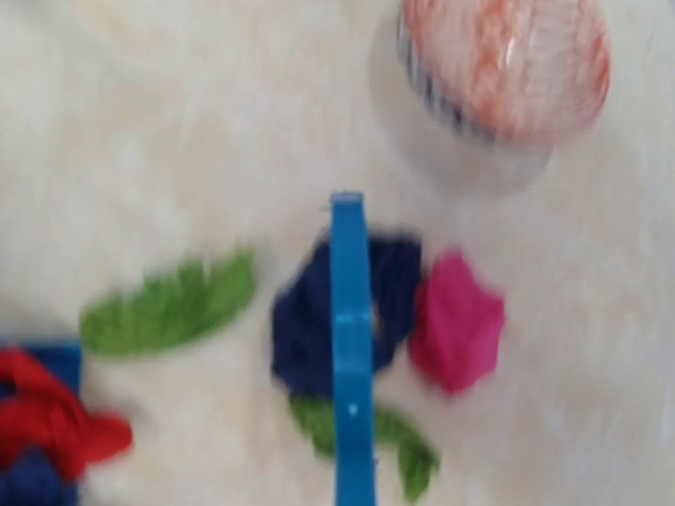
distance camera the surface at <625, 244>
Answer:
Close to 13.3 in.
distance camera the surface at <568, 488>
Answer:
Close to 11.7 in.
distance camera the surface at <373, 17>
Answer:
Close to 12.0 in.
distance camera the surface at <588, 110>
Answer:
Close to 10.8 in.
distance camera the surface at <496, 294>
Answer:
Close to 11.7 in.
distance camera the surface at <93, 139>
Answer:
Close to 9.8 in.
